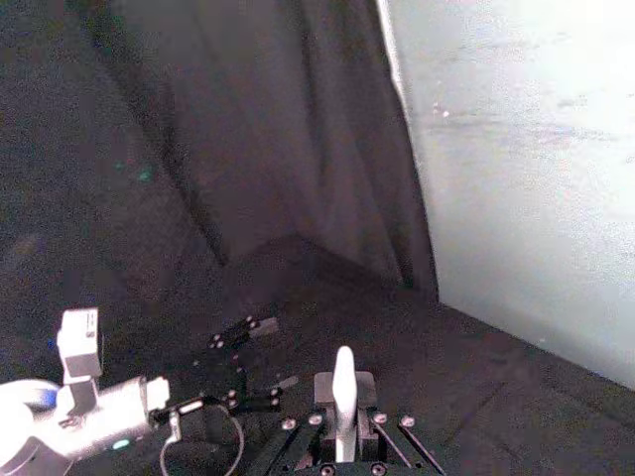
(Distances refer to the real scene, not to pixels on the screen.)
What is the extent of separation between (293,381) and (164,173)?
0.518 m

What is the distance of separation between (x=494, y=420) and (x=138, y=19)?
2.565 ft

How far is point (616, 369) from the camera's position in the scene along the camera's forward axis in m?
0.748

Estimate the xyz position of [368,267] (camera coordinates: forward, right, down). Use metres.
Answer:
(1.003, 0.133, 0.073)

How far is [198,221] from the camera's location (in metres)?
0.823

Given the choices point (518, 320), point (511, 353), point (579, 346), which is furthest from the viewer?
point (518, 320)

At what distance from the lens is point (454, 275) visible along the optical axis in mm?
979

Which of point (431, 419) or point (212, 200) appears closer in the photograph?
point (431, 419)

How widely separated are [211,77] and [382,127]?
0.356 meters

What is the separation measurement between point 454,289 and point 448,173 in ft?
1.081

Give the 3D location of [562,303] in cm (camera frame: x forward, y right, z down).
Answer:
(77.1, 48.8, 13.0)

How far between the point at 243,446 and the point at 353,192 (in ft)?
2.021

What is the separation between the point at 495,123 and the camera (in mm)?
693

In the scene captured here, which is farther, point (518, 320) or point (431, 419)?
point (518, 320)

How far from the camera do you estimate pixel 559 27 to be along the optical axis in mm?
544

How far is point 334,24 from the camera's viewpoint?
743 millimetres

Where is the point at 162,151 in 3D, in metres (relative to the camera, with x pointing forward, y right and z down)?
(0.737, -0.292, -0.166)

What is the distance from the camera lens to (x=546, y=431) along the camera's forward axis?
1.255 ft

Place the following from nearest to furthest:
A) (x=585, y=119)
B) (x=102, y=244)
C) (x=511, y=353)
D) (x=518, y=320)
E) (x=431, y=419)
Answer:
(x=431, y=419), (x=511, y=353), (x=585, y=119), (x=102, y=244), (x=518, y=320)

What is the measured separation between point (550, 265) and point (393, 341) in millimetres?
412

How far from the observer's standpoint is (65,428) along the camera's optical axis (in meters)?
0.366

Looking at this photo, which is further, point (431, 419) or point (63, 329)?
point (431, 419)

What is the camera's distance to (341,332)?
58.8cm
